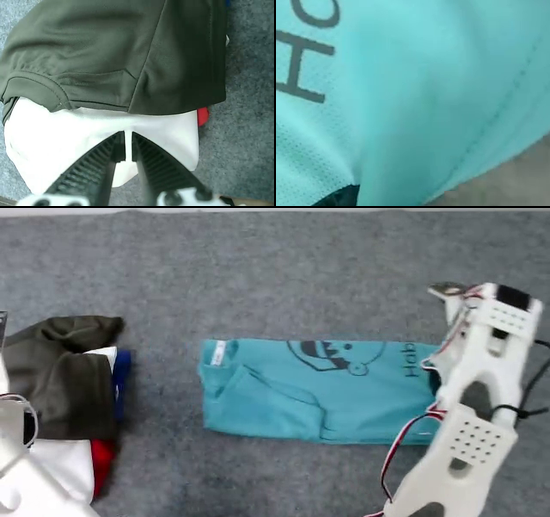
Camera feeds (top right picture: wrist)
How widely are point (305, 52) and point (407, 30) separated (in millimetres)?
31

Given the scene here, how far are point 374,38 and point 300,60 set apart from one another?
24mm

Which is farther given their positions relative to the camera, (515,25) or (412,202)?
(412,202)

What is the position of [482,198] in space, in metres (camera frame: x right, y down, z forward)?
(0.025, 0.034, 0.140)

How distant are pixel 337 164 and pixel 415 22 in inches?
2.12

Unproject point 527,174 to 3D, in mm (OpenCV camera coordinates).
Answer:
(38, 24, 132)

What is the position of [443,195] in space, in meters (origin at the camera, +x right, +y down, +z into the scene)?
(0.011, 0.033, 0.140)

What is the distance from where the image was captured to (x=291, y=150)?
13.0 centimetres

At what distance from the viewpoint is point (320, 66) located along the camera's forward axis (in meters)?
0.118

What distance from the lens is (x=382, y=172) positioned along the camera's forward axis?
126 mm

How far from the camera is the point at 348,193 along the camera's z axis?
12.3 cm

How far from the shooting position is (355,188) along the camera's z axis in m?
0.128

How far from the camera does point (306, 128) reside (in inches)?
4.96

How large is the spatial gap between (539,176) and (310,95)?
0.079 m

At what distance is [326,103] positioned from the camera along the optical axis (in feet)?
0.401

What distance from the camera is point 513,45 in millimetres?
107

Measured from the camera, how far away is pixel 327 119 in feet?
0.408

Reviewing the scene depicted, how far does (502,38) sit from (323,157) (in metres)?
0.067
